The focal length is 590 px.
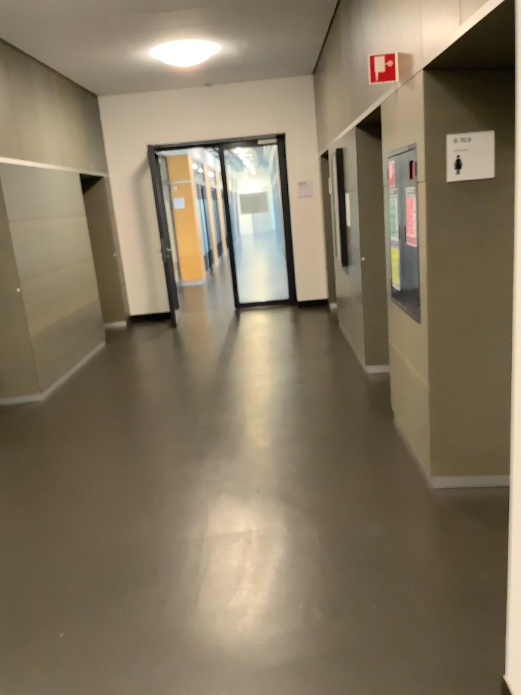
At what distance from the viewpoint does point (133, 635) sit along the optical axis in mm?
2246

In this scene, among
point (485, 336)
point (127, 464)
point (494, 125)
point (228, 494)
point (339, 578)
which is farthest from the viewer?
point (127, 464)

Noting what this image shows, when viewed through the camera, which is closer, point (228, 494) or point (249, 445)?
point (228, 494)

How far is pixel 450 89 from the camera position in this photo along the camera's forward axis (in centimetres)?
267

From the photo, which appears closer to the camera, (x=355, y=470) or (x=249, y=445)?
(x=355, y=470)

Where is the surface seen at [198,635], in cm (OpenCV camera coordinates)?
(-23, 112, 221)

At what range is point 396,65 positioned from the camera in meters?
2.93

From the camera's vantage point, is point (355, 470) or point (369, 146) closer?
point (355, 470)

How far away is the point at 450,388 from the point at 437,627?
1.21m

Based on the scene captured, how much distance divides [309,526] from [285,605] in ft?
1.91

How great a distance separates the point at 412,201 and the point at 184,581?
223 cm

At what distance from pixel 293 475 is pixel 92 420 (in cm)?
192

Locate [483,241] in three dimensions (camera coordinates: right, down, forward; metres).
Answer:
(1.07, -0.47, 2.80)

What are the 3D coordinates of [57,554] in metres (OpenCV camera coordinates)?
(-0.98, 1.03, 2.83)

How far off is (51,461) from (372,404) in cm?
233

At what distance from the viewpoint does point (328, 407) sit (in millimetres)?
4449

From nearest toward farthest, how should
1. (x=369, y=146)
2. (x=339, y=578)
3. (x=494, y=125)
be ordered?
1. (x=339, y=578)
2. (x=494, y=125)
3. (x=369, y=146)

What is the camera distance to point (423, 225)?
111 inches

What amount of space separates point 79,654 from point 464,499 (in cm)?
194

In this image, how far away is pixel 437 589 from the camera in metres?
2.34

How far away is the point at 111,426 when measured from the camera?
4.44 m

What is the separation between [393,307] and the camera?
3.66 m

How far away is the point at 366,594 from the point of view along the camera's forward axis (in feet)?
7.71
